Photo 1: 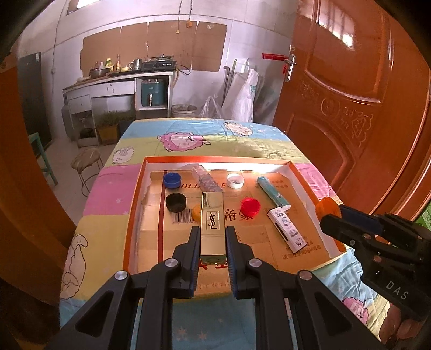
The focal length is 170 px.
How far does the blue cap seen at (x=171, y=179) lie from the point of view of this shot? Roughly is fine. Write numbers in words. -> Twenty-seven centimetres.
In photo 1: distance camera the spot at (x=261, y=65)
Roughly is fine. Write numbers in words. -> One hundred forty-six centimetres.
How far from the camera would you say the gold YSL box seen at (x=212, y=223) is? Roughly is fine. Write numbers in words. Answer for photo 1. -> Twelve centimetres.
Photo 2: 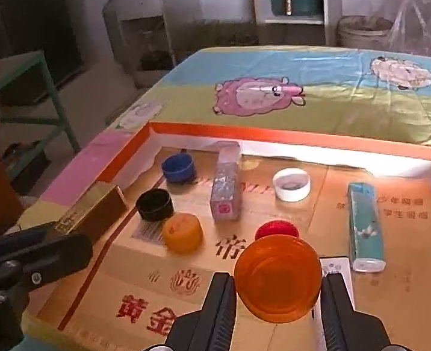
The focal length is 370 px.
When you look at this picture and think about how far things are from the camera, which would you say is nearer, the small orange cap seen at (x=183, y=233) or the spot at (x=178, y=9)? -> The small orange cap seen at (x=183, y=233).
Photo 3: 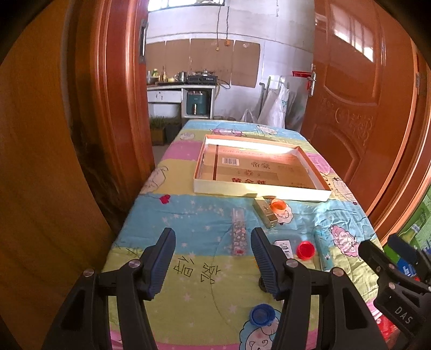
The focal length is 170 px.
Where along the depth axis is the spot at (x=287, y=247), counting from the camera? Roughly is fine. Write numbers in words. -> Twenty-two centimetres.
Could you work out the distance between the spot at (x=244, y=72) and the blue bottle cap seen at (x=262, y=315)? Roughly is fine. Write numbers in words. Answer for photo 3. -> Two hundred thirty centimetres.
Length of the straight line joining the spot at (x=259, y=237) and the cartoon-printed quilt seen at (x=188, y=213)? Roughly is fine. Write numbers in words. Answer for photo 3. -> Nineteen centimetres.
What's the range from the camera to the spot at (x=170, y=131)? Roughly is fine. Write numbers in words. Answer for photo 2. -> Thirty-eight centimetres.
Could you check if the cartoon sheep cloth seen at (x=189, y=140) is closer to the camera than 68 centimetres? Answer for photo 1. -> Yes.
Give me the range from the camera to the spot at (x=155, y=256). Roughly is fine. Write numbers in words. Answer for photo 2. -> Twenty-seven centimetres.
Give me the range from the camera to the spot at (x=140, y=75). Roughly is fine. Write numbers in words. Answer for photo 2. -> Two hundred fifteen centimetres.
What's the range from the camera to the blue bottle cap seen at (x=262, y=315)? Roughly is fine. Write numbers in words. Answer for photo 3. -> Fifteen centimetres.
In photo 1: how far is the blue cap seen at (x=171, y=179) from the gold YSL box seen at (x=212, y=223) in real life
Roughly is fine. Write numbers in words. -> Seventeen centimetres.
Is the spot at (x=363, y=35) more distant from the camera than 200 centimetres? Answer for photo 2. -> No.
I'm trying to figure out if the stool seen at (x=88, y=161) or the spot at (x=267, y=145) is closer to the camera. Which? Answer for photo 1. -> The spot at (x=267, y=145).
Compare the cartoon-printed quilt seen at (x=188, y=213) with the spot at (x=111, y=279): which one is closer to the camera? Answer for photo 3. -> The spot at (x=111, y=279).
